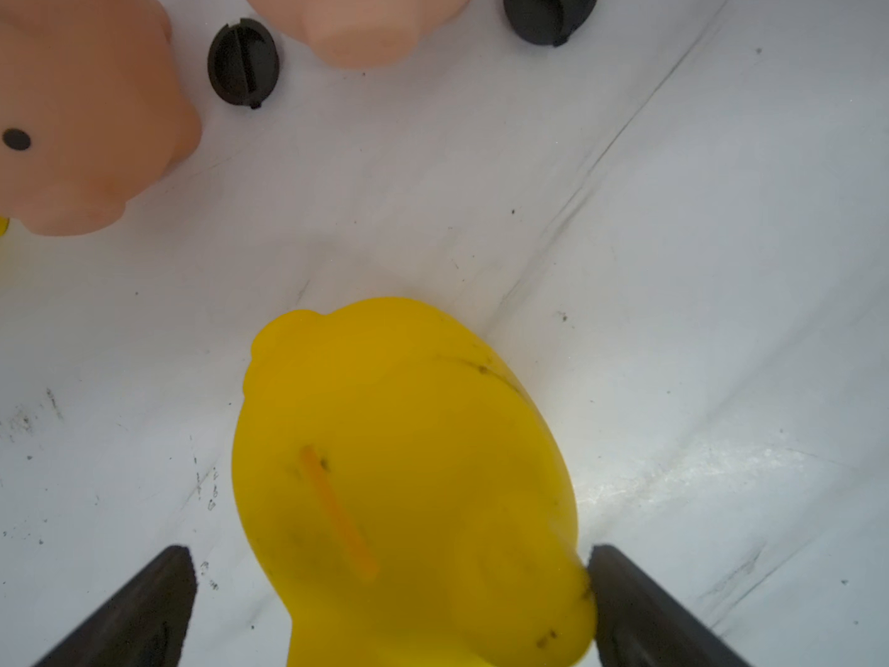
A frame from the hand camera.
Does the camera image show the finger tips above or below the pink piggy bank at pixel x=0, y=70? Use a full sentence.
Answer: The finger tips appear below the pink piggy bank at pixel x=0, y=70 in the camera image.
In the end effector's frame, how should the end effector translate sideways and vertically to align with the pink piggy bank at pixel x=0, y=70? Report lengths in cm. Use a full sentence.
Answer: The in-plane displacement from the gripper axis to the pink piggy bank at pixel x=0, y=70 amounts to 11.7 cm to the left and 9.7 cm up.
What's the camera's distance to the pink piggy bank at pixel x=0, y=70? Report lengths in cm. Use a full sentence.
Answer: In this image, the depth of the pink piggy bank at pixel x=0, y=70 is roughly 12.6 cm.
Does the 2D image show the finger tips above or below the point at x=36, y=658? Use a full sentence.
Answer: The finger tips appear above the point at x=36, y=658 in the 2D image.
